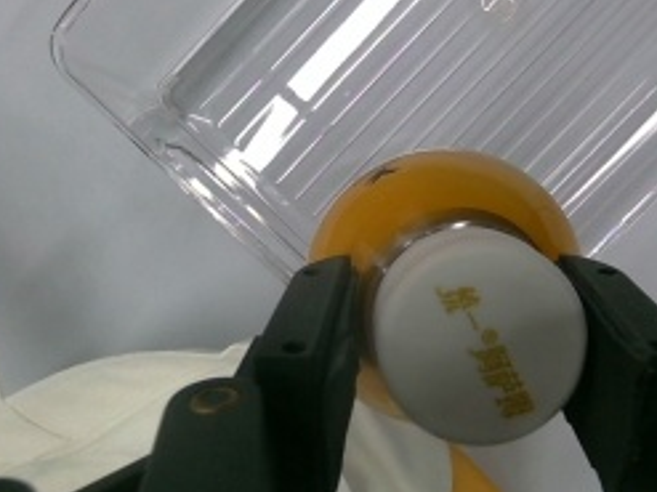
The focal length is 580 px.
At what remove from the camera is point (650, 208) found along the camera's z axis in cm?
23.4

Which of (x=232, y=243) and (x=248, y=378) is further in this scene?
(x=232, y=243)

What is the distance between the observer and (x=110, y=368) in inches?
7.78

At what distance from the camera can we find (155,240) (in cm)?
25.3

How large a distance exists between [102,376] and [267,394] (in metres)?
0.144

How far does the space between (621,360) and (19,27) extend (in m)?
0.259

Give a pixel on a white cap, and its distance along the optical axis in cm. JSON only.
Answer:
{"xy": [480, 339], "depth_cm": 8.3}

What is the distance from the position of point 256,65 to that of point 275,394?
192mm

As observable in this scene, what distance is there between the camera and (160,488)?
2.28 inches

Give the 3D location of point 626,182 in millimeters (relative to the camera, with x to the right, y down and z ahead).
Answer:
(127, -28, 234)

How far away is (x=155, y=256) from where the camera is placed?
25.4cm

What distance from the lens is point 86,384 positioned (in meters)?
0.203

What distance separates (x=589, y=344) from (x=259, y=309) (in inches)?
7.18

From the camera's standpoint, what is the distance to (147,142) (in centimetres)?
24.9

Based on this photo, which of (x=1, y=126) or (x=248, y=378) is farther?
(x=1, y=126)

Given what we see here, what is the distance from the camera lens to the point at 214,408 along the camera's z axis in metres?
0.070

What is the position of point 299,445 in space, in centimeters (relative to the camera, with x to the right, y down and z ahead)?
(-0.4, 2.6, 7.5)

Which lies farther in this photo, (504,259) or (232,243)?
(232,243)
